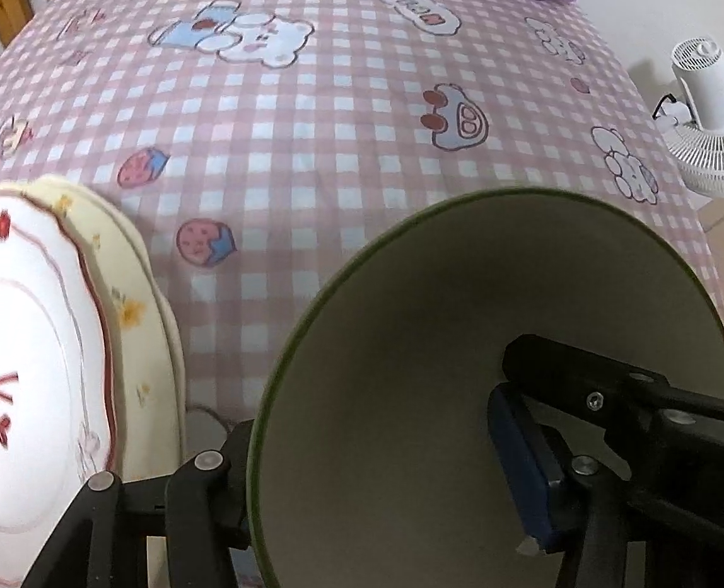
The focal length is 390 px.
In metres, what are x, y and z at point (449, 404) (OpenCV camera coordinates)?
(0.026, 0.034, 0.114)

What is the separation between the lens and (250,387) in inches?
6.19

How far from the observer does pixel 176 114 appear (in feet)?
0.656

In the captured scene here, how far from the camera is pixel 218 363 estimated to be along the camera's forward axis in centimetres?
15.8

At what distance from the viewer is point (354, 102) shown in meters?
0.222

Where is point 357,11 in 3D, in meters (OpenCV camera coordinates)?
(-0.009, -0.236, 0.263)

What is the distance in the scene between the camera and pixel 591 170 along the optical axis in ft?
0.781

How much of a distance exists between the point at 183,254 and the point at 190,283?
1.6cm

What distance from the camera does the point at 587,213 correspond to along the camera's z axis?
83 millimetres

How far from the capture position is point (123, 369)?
4.38 inches

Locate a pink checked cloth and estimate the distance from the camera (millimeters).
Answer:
[331, 129], 211 millimeters

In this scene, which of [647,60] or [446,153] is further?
[647,60]

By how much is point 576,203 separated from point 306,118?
0.574 ft

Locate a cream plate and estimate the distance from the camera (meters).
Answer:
[142, 299], 0.121 meters

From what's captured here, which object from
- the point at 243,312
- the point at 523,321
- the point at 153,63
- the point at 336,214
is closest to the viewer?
the point at 523,321

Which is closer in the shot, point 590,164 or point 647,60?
point 590,164

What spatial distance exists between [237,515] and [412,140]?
210 mm

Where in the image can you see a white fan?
[722, 123]

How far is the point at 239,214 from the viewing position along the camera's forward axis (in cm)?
18.4

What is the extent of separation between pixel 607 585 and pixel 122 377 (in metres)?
0.138
